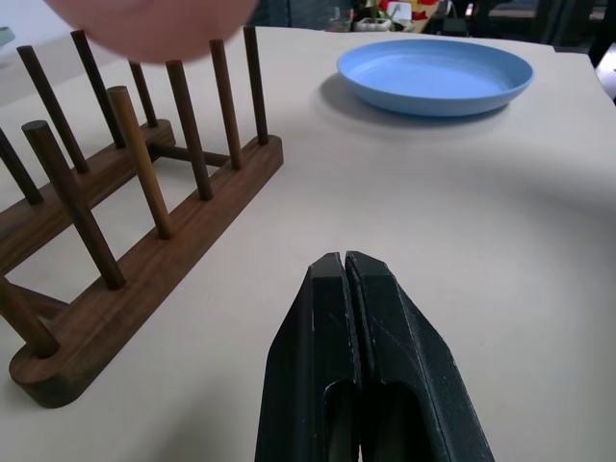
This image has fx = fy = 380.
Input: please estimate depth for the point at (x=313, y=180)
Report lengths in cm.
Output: 28.4 centimetres.
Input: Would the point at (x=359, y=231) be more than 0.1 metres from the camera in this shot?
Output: Yep.
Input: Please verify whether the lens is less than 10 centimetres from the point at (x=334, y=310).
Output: Yep.
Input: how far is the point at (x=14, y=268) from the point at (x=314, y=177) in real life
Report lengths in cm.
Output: 20.0 centimetres.
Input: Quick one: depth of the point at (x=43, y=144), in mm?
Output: 129 millimetres.
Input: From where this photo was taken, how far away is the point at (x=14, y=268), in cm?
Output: 22.2 centimetres.
